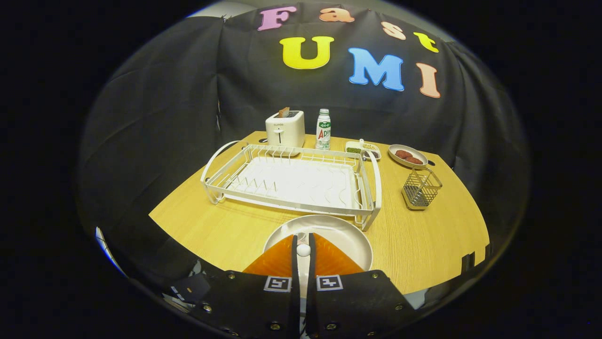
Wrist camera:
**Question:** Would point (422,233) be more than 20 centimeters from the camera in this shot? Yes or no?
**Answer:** Yes

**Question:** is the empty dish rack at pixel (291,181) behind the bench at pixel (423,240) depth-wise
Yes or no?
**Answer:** Yes

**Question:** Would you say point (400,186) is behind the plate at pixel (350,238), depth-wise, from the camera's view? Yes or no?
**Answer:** Yes

